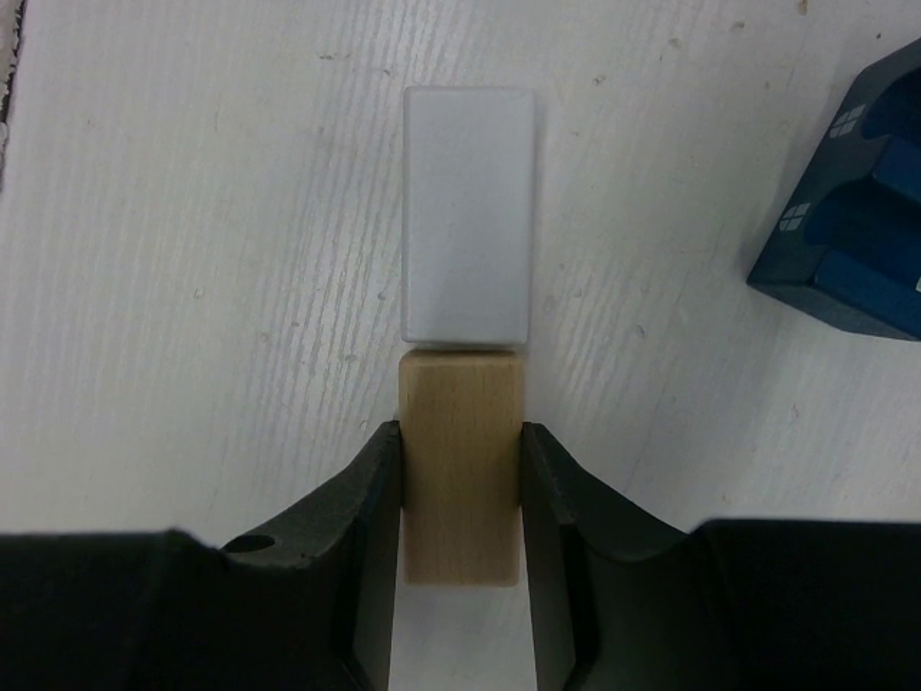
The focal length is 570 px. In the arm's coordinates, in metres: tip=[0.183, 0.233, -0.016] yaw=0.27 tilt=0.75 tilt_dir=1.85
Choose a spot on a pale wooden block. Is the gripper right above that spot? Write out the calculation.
Pale wooden block: at (461, 461)
Spot straight below the gripper: (466, 422)
Error right in the picture ≈ -0.001 m
Error up in the picture ≈ -0.005 m
Picture right, in the arm's axes = (cos(yaw), sin(yaw)) = (cos(0.27), sin(0.27)) = (0.964, 0.267)
Picture up, in the arm's axes = (-sin(yaw), cos(yaw)) = (-0.267, 0.964)
Move = error right × picture right + error up × picture up = -0.001 × (0.964, 0.267) + (-0.005) × (-0.267, 0.964) = (0.000, -0.005) m
New position = tip + move = (0.183, 0.233) + (0.000, -0.005) = (0.183, 0.228) m
Length of the move = √(0.000² + (-0.005)²) = 0.005 m
Lined up (within 0.02 m)? 0.005 < 0.02, so yes
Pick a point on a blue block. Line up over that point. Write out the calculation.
Blue block: at (848, 216)
Spot straight below the gripper: (466, 422)
Error right in the picture ≈ 0.085 m
Error up in the picture ≈ 0.051 m
Picture right, in the arm's axes = (cos(yaw), sin(yaw)) = (cos(0.27), sin(0.27)) = (0.964, 0.267)
Picture up, in the arm's axes = (-sin(yaw), cos(yaw)) = (-0.267, 0.964)
Move = error right × picture right + error up × picture up = 0.085 × (0.964, 0.267) + 0.051 × (-0.267, 0.964) = (0.068, 0.072) m
New position = tip + move = (0.183, 0.233) + (0.068, 0.072) = (0.251, 0.305) m
Length of the move = √(0.068² + 0.072²) = 0.099 m
Lined up before moving (within 0.02 m)? 0.099 ≥ 0.02, so no
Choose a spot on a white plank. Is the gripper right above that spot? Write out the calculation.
White plank: at (469, 216)
Spot straight below the gripper: (466, 422)
Error right in the picture ≈ 0.001 m
Error up in the picture ≈ 0.052 m
Picture right, in the arm's axes = (cos(yaw), sin(yaw)) = (cos(0.27), sin(0.27)) = (0.964, 0.267)
Picture up, in the arm's axes = (-sin(yaw), cos(yaw)) = (-0.267, 0.964)
Move = error right × picture right + error up × picture up = 0.001 × (0.964, 0.267) + 0.052 × (-0.267, 0.964) = (-0.013, 0.050) m
New position = tip + move = (0.183, 0.233) + (-0.013, 0.050) = (0.170, 0.283) m
Length of the move = √((-0.013)² + 0.050²) = 0.052 m
Lined up (within 0.02 m)? 0.052 ≥ 0.02, so no
